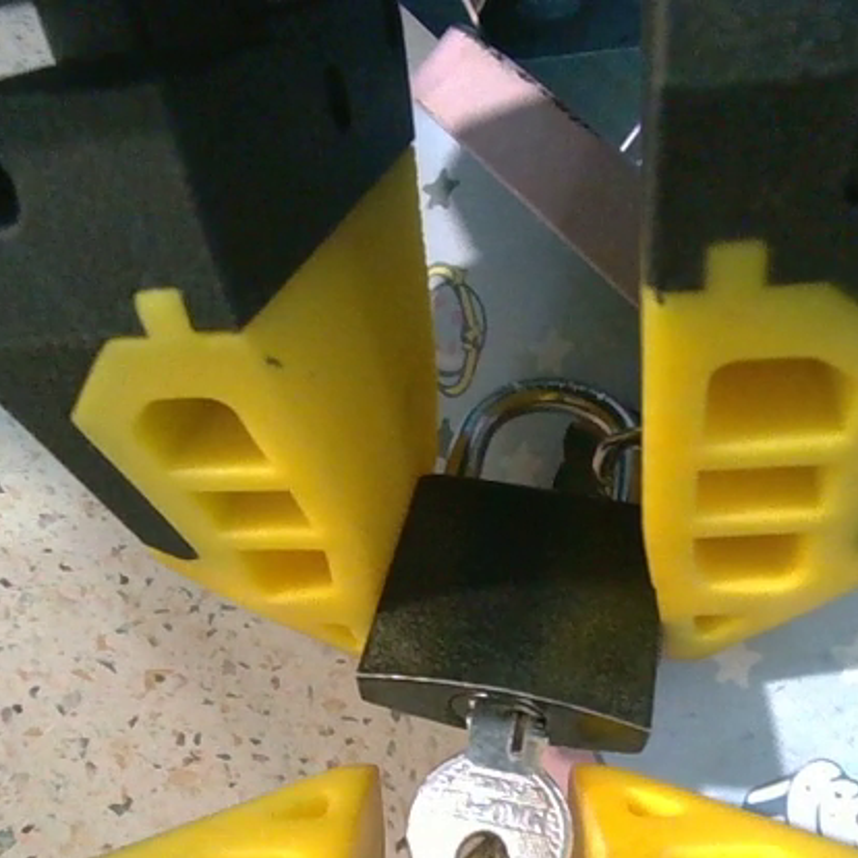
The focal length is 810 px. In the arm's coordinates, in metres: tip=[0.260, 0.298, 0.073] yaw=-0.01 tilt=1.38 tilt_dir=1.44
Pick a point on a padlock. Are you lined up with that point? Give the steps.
Padlock: at (517, 595)
Spot straight below the gripper: (475, 807)
Offset right in the picture ≈ -0.006 m (as if seen from straight overhead; perspective puts the point's pixel right of the landing spot)
Offset up in the picture ≈ 0.014 m
Picture right, in the arm's axes = (cos(yaw), sin(yaw)) = (cos(-0.01), sin(-0.01)) = (1.000, -0.010)
Picture up, in the arm's axes = (-sin(yaw), cos(yaw)) = (0.010, 1.000)
Move = offset right × picture right + offset up × picture up = -0.006 × (1.000, -0.010) + 0.014 × (0.010, 1.000) = (-0.006, 0.014) m
Goal = tip + move = (0.260, 0.298) + (-0.006, 0.014) = (0.254, 0.312) m
Distance to move = √((-0.006)² + 0.014²) = 0.015 m
Lined up (within 0.02 m)? 0.015 < 0.02, so yes
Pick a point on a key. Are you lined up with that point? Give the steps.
Key: at (494, 788)
Spot straight below the gripper: (475, 807)
Offset right in the picture ≈ -0.003 m
Offset up in the picture ≈ -0.003 m
Picture right, in the arm's axes = (cos(yaw), sin(yaw)) = (cos(-0.01), sin(-0.01)) = (1.000, -0.010)
Picture up, in the arm's axes = (-sin(yaw), cos(yaw)) = (0.010, 1.000)
Move = offset right × picture right + offset up × picture up = -0.003 × (1.000, -0.010) + (-0.003) × (0.010, 1.000) = (-0.003, -0.003) m
Goal = tip + move = (0.260, 0.298) + (-0.003, -0.003) = (0.257, 0.295) m
Distance to move = √((-0.003)² + (-0.003)²) = 0.004 m
Lined up (within 0.02 m)? 0.004 < 0.02, so yes
